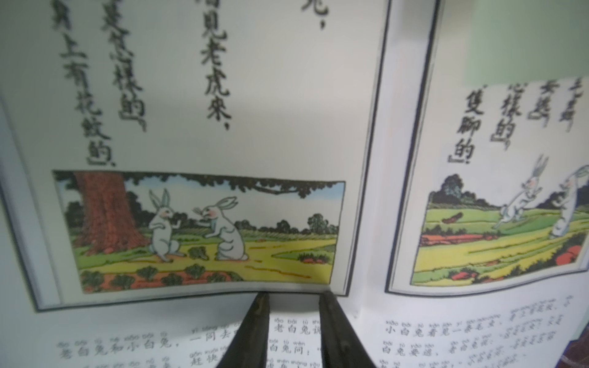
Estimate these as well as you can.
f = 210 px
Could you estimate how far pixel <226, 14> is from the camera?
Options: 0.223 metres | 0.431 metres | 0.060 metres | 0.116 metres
0.060 metres
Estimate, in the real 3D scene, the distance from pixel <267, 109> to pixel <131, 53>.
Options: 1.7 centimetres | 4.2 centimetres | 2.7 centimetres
4.2 centimetres
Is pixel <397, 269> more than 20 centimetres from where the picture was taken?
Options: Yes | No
No
